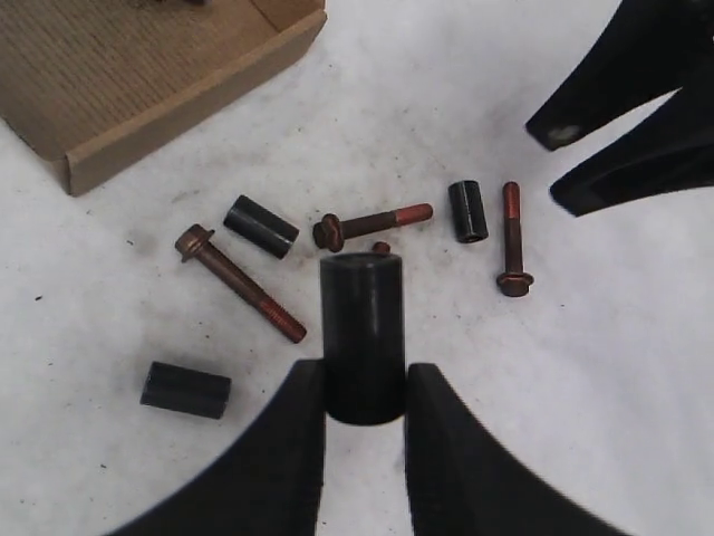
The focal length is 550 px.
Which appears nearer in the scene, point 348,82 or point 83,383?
point 83,383

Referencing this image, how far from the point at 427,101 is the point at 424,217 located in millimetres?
83

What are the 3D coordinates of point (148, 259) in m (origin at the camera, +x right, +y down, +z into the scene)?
(-0.096, 0.007, 0.254)

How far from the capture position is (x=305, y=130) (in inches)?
12.07

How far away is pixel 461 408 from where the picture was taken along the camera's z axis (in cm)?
9.5

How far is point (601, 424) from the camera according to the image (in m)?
0.317

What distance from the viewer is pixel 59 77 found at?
26.3 centimetres

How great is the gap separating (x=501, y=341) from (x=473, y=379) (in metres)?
0.029

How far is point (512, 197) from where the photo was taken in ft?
1.102

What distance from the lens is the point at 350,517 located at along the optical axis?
25.2 cm

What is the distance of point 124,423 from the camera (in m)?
0.230

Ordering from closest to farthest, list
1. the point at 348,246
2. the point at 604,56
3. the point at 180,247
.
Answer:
the point at 604,56
the point at 180,247
the point at 348,246

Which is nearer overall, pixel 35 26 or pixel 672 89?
pixel 672 89

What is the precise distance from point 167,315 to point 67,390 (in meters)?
0.048

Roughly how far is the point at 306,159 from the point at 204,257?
3.25 inches

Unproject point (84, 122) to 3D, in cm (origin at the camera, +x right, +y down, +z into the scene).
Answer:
(-12.8, -5.7, 26.1)

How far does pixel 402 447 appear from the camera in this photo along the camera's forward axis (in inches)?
10.64
